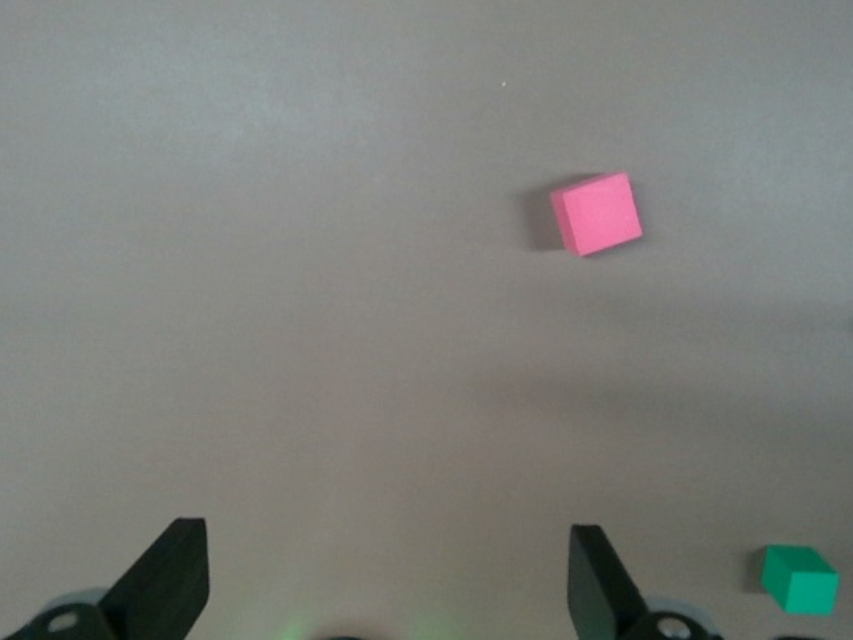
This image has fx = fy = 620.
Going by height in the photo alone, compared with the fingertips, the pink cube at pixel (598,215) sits higher.
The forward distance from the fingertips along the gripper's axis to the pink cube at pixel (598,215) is 0.400 m.
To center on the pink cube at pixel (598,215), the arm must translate right.
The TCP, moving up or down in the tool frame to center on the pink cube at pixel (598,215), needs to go 0.127 m up.
